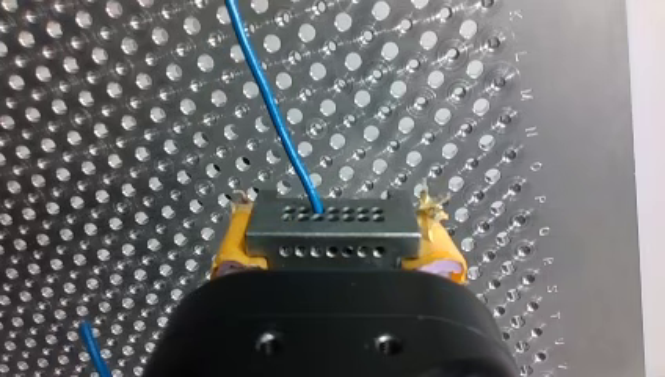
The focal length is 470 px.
Prompt: Tell me the distance from the viewpoint to pixel x=49, y=146. (in cm)
Response: 30.2 cm.

Prompt: Find the depth of pixel x=541, y=272. (in cm)
Response: 28.3 cm.

Prompt: Judging by depth only, is pixel x=292, y=208 nearer to the viewer than pixel x=537, y=146? (yes/no)
Response: Yes.

Prompt: Estimate depth: pixel x=123, y=340. (in cm)
Response: 35.7 cm.

Prompt: Please verify whether the lens is less than 50 cm from pixel x=617, y=283. (yes/no)
Response: Yes.

Prompt: Estimate the real-world distance between pixel x=537, y=146 and pixel x=292, y=208. (in cm)
Response: 17.9 cm.

Prompt: How far into the scene is pixel x=432, y=261, counting from the camera? (in cm)
Response: 11.8 cm.

